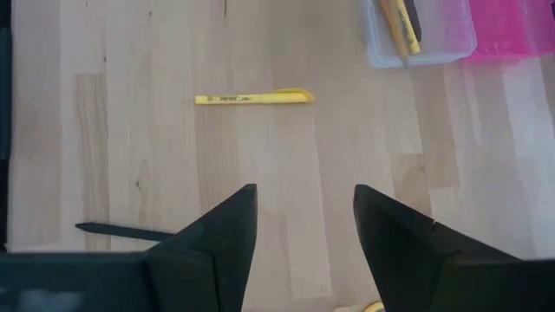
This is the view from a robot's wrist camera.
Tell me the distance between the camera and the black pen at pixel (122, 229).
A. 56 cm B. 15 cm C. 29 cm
C
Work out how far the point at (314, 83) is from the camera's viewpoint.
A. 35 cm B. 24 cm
A
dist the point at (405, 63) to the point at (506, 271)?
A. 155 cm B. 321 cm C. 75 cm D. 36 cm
D
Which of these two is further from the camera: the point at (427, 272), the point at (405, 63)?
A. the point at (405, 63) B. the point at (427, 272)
A
